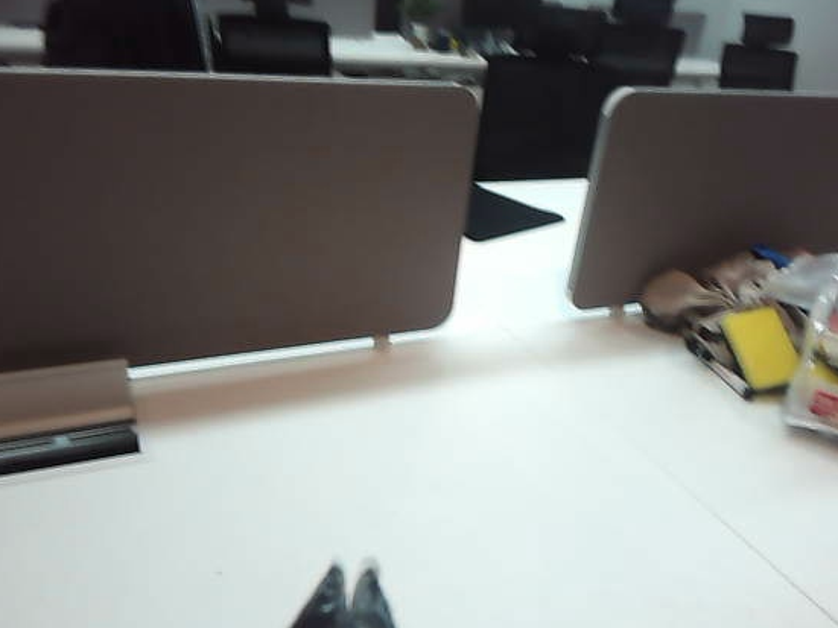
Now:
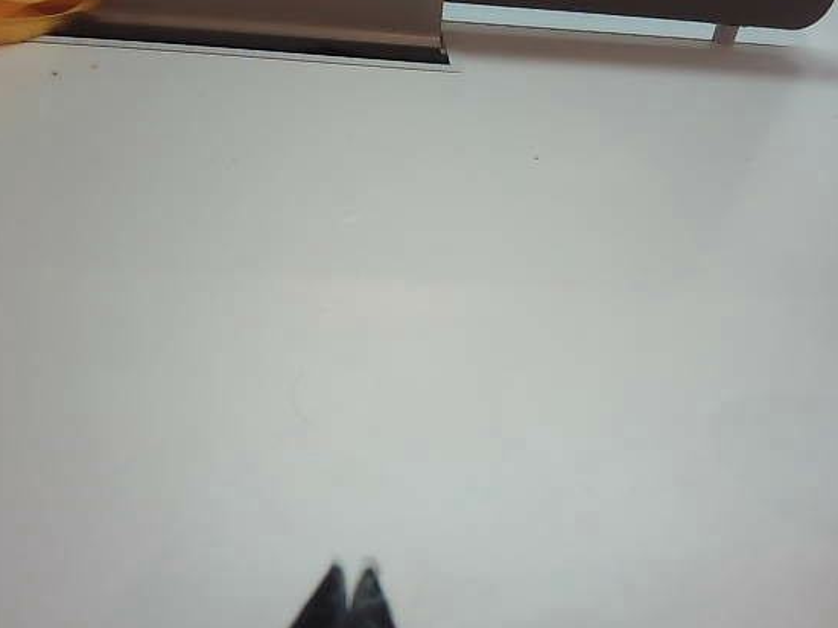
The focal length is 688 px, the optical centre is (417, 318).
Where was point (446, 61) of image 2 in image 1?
[135, 447]
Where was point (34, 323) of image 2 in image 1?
out of view
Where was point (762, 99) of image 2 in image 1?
[408, 421]
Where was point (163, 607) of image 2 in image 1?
out of view
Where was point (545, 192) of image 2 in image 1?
[225, 620]
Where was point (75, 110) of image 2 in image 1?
out of view
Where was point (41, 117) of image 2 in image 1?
out of view
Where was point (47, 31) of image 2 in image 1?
out of view
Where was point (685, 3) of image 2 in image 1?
[342, 329]
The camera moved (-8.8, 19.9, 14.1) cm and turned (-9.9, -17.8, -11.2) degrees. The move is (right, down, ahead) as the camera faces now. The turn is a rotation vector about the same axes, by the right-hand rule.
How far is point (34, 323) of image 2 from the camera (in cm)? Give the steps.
Same point in image 1: out of view, so can't triangulate
Estimated depth: about 30.4 cm
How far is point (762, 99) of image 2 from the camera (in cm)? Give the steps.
Same point in image 1: (408, 421)
Lens distortion: small
Without the rotation = (408, 421) rotated by (9.9, 17.8, 11.2) degrees = (617, 321)
Parallax in y = 321 - 99 = 222 px
Pixels from centre = 321 - 318 = 3 px
Depth = (focal length * move down - pixels from centre * move ahead) / parallax = (688 * 19.9 - 3 * 14.1) / 222 = (13691.2 - 42.3) / 222 = 13648.9 / 222 = 61.5 cm
